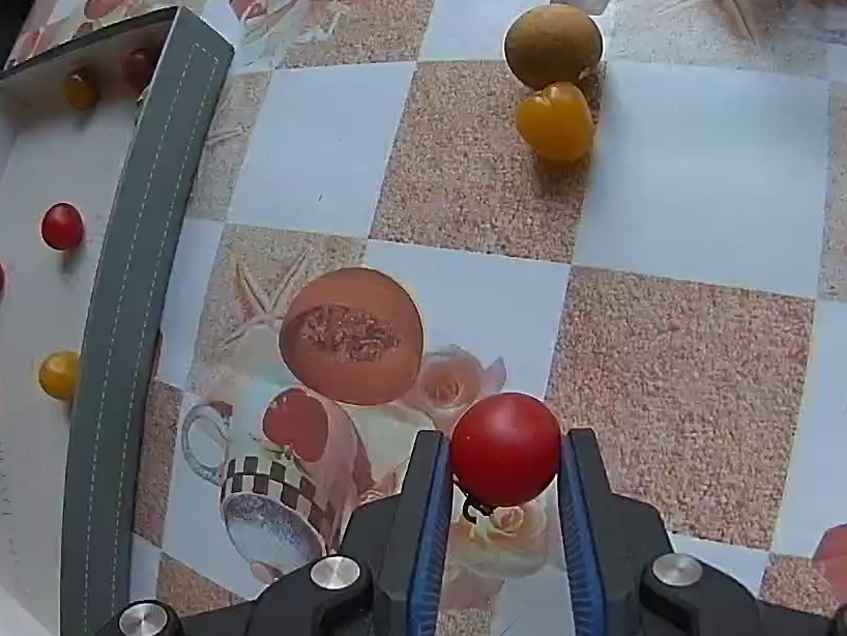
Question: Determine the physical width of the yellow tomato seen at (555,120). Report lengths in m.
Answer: 0.020

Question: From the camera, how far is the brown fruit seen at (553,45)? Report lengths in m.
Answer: 0.165

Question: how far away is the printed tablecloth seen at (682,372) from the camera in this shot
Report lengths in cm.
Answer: 15.6

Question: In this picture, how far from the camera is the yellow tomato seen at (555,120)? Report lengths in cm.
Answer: 16.4

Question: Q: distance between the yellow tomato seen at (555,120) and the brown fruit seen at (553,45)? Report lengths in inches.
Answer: 0.9

